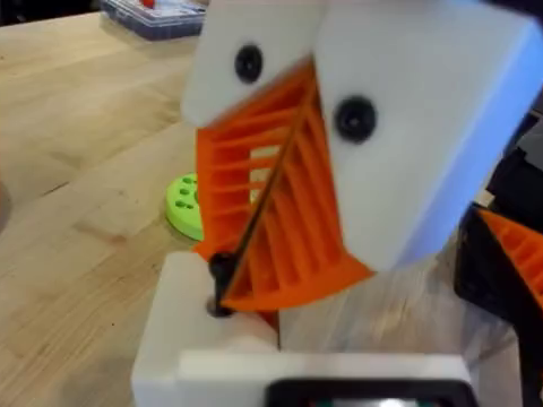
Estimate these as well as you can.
The thin dark screw located at column 221, row 287 is at a depth of 15 cm.
The z-distance from the camera to the surface at column 204, row 65 is 14 cm.
Seen from the camera, the surface at column 300, row 26 lies at a depth of 12 cm.
Going straight from the surface at column 177, row 165 to the thin dark screw located at column 221, row 287 covers 34 cm.
Looking at the surface at column 95, row 381 and the surface at column 410, row 287, what sits nearer the lens is the surface at column 95, row 381.
Looking through the camera, the surface at column 339, row 166 is about 11 cm away.
